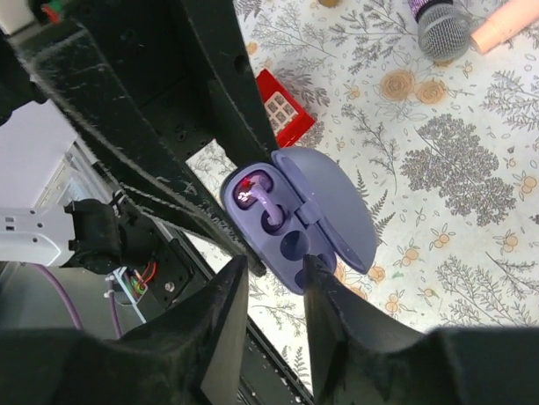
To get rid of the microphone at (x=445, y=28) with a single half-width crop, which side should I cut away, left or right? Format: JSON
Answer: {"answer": "right"}
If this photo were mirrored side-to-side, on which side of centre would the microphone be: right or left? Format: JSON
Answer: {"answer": "left"}
